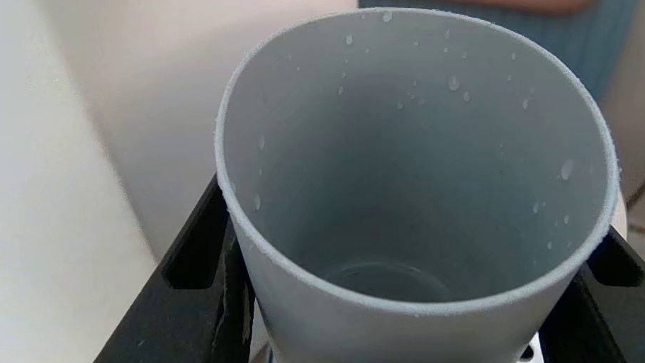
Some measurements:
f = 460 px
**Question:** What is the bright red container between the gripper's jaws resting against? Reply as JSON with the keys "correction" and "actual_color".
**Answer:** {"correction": "The container between the jaws is not bright red.", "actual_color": "grey"}

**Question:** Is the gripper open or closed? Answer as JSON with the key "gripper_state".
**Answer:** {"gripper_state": "open, with its jaws spread around an object"}

**Question:** Kindly provide the distance between the cup near column 412, row 191 and the spot at pixel column 387, row 286. Reply in plain English.
**Answer:** roughly 3.7cm

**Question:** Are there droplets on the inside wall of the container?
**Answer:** Yes, several clear droplets are clinging to the inside wall.

**Question:** Is the gap between the camera and the spot at pixel column 627, row 144 smaller than 82cm? Write 1 for yes and 0 for no.
**Answer:** 0

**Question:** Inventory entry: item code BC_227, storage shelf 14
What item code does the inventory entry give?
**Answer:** BC_227

**Question:** I want to know how far the spot at pixel column 640, row 205 is from the spot at pixel column 473, row 1. Reply in plain English.
**Answer:** Approximately 64.0cm.

**Question:** Please report the distance between the lens and the cup near column 412, row 191. Reply in plain English.
**Answer:** Depth: 13.6cm.

